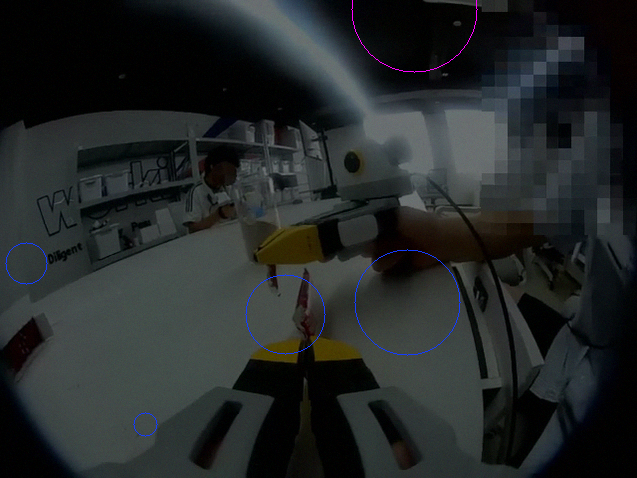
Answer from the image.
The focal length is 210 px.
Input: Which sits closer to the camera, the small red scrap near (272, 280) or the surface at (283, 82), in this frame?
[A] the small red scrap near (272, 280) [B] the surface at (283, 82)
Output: [A] the small red scrap near (272, 280)
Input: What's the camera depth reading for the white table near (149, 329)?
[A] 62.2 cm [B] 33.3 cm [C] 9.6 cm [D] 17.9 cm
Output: [D] 17.9 cm
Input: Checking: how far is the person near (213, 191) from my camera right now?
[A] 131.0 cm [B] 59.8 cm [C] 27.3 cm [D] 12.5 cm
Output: [A] 131.0 cm
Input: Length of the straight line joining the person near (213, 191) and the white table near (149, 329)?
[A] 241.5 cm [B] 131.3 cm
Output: [B] 131.3 cm
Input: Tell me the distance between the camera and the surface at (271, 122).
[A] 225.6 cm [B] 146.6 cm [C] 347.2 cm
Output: [C] 347.2 cm
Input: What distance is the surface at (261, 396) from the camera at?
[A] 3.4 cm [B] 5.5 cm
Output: [B] 5.5 cm
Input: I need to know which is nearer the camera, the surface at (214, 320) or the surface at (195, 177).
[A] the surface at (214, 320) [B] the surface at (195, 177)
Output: [A] the surface at (214, 320)
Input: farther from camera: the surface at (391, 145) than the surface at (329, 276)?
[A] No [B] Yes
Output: [A] No
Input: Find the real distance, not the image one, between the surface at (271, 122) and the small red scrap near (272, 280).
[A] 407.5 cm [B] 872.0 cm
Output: [A] 407.5 cm
